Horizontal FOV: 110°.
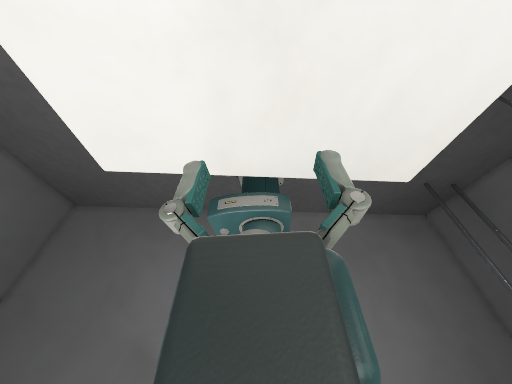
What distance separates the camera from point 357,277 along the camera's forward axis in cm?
168.6

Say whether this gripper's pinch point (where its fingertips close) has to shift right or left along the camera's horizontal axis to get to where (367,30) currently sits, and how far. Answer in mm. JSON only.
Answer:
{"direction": "right", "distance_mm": 187}

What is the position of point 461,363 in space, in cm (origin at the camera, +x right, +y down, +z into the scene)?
(153.2, 127.9, 134.0)

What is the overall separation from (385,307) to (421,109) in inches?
70.54

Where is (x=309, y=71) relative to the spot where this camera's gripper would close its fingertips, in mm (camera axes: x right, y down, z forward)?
(102, -218, 234)

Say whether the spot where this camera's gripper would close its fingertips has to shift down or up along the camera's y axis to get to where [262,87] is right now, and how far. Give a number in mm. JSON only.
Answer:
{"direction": "up", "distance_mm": 199}

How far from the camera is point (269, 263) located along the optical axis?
3.6 centimetres

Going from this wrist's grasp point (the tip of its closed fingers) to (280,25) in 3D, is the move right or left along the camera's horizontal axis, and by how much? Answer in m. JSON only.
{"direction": "right", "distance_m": 0.038}

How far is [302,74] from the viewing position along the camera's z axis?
0.36 meters

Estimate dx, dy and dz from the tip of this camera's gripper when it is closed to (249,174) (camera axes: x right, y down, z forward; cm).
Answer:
(-2.3, -3.7, 45.3)

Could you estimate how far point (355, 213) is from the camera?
84 mm

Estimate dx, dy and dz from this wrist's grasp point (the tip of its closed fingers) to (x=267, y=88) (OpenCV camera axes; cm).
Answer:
(2.1, -19.8, 25.7)

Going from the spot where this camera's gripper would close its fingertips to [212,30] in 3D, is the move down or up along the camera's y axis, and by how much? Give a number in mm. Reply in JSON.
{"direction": "up", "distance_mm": 255}

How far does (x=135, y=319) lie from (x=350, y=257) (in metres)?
1.96

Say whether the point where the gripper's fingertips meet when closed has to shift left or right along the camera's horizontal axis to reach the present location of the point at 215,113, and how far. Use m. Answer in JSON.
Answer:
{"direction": "left", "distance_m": 0.097}

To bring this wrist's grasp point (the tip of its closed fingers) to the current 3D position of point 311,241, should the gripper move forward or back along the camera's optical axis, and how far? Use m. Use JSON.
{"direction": "back", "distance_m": 0.080}

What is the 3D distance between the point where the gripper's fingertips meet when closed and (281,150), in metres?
0.40

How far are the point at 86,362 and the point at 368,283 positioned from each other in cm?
226.1

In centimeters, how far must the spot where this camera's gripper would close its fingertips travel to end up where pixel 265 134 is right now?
36.6

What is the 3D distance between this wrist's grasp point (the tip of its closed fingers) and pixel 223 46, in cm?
32.1
